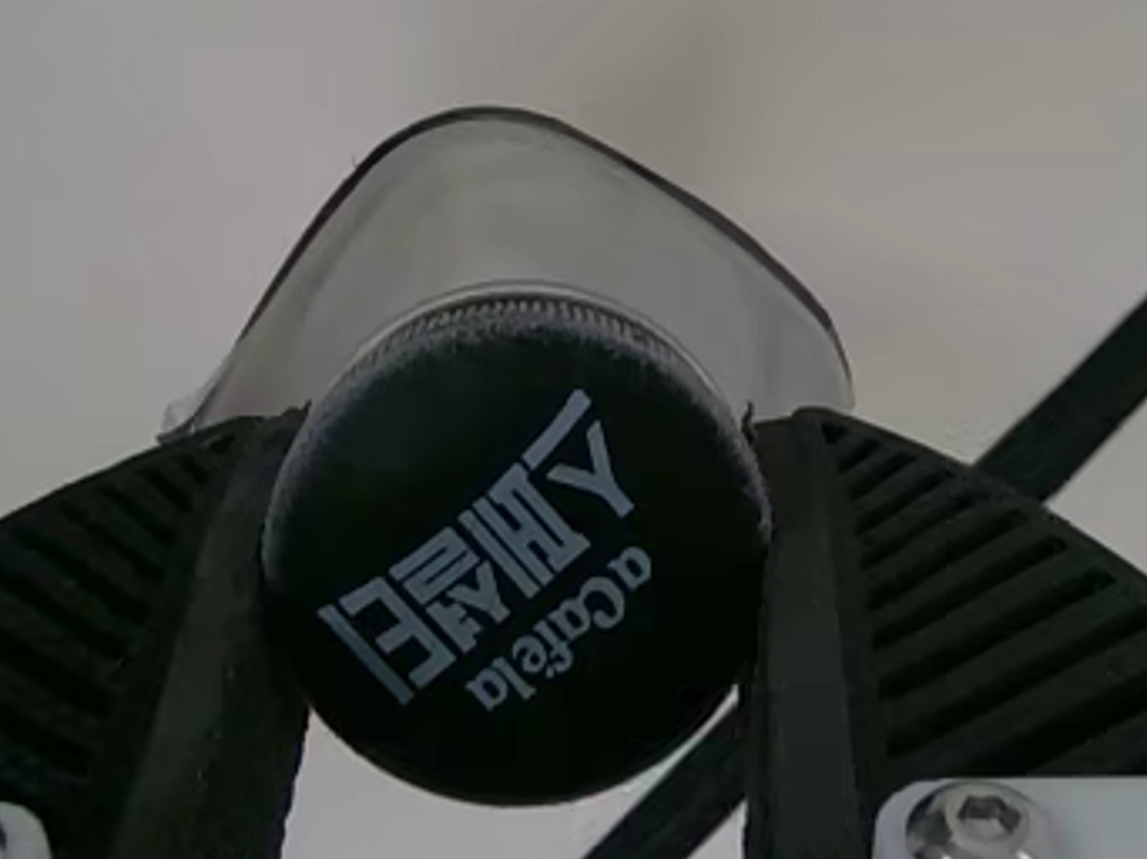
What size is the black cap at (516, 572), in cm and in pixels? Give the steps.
Real size ≈ 3.9 cm
Opposite edges: (516, 296), (516, 800)
Size in the image = 800 - 296 = 504 px
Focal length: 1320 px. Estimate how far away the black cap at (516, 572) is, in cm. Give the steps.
Distance = focal length · real size / size in the image = 1320 · 3.9 / 504 = 10.2 cm
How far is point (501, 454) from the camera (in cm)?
9.6
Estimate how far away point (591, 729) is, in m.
0.101
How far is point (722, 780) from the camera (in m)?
0.304
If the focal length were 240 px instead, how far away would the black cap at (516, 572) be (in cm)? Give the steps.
Distance = focal length · real size / size in the image = 240 · 3.9 / 504 = 1.9 cm
